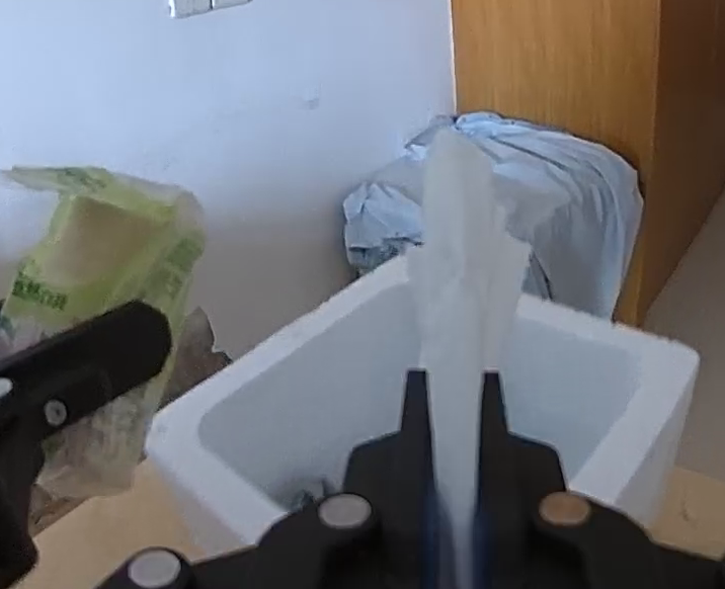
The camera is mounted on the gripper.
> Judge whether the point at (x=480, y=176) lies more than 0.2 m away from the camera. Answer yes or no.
No
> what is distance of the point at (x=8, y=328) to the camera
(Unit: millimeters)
Roughly 134 mm
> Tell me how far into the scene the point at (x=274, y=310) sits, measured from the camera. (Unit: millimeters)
Roughly 1389 mm
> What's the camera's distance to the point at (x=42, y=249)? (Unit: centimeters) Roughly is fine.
Roughly 14 cm
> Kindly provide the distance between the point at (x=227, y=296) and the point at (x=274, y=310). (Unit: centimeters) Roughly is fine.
Roughly 14 cm
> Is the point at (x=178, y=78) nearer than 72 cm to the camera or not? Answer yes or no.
No
